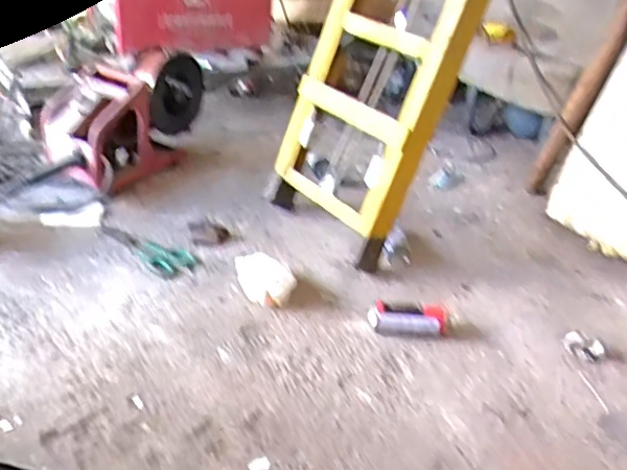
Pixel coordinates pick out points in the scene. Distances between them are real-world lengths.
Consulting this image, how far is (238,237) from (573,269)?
0.925 m

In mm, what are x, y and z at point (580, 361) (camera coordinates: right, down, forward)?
(576, 274, 1267)

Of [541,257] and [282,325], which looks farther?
[541,257]

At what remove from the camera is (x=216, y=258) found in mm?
1508

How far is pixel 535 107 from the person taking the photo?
2.107m

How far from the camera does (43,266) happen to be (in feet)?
4.628

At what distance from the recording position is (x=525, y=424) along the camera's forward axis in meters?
1.108

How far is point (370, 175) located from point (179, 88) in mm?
821

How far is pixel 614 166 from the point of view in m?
1.806

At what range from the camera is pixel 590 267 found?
163.8 cm

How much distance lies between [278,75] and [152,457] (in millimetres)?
2179

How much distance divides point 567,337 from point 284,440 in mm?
689

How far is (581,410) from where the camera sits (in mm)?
1164

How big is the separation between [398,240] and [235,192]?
1.857 ft

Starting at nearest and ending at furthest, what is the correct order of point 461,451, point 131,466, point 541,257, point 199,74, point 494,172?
point 131,466 → point 461,451 → point 541,257 → point 199,74 → point 494,172

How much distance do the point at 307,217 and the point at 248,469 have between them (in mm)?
845

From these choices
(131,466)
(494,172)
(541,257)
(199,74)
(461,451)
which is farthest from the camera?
(494,172)

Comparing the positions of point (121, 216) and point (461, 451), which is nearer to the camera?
point (461, 451)

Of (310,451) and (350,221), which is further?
(350,221)

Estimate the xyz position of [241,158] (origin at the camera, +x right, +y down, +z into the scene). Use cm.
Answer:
(-25.3, -27.1, 207.5)

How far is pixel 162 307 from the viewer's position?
4.315 feet

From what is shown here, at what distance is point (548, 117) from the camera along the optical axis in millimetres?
2070

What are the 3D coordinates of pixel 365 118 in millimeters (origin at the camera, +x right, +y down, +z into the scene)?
(127, -287, 1445)
